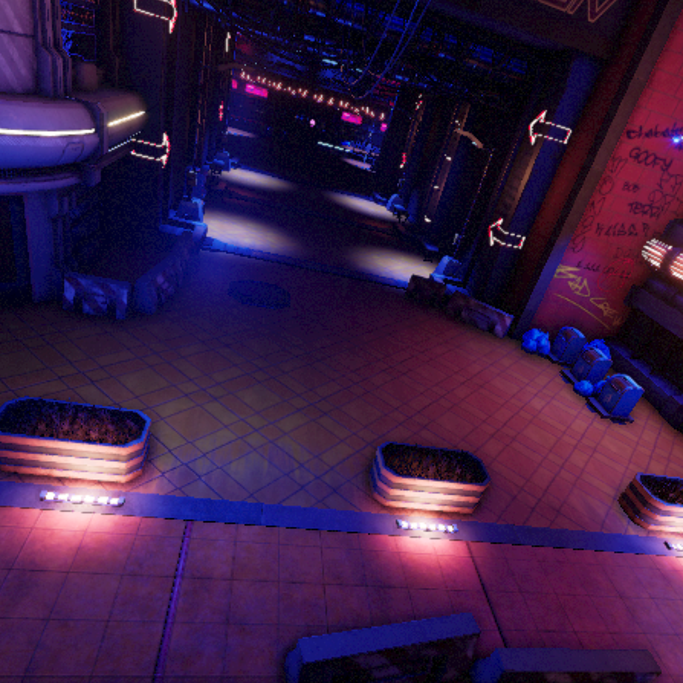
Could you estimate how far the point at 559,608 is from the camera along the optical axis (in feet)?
25.8

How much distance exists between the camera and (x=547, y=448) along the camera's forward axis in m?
12.3

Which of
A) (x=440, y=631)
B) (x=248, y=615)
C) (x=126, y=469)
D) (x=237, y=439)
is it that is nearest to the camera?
(x=440, y=631)

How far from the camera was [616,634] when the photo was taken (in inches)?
301

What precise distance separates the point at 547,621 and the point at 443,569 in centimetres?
185

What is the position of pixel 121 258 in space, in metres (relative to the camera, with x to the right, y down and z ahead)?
(-7.07, -2.57, 16.43)

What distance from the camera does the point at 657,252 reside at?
55.5 ft

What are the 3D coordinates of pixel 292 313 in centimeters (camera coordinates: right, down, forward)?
(-153, -81, 1588)

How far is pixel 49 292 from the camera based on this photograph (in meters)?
12.9

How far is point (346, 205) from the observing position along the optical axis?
32.6 metres

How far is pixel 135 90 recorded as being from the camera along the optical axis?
52.4ft

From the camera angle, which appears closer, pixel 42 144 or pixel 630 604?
pixel 630 604

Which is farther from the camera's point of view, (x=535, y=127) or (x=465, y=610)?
(x=535, y=127)

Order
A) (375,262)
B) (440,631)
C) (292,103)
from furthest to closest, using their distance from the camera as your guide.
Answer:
1. (292,103)
2. (375,262)
3. (440,631)

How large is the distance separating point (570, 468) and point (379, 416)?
16.3 ft

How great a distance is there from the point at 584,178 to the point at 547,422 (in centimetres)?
828

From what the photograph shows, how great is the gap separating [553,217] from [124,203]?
1498cm

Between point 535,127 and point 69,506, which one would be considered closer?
point 69,506

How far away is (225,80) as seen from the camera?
33.6m

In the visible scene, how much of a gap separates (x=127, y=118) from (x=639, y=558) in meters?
16.7

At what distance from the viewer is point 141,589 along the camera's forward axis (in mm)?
6611

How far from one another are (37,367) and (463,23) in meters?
17.6

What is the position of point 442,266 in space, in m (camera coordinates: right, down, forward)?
(4.74, -3.38, 23.05)
